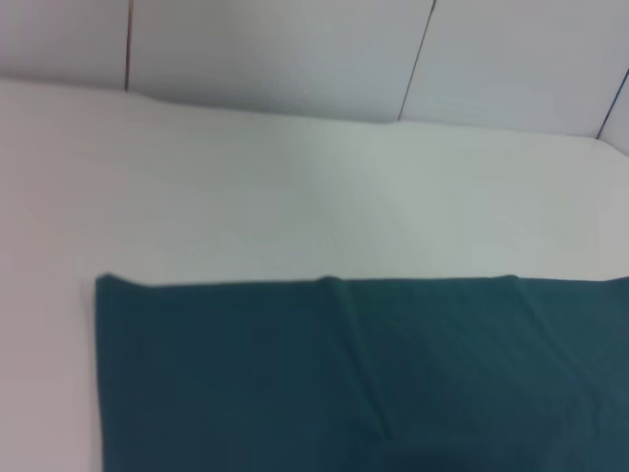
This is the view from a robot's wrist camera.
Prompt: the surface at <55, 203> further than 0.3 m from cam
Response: yes

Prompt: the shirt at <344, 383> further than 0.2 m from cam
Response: yes

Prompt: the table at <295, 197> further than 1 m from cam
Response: no

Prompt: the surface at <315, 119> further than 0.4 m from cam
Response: yes

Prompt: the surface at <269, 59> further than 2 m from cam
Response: no

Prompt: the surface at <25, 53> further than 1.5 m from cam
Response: no

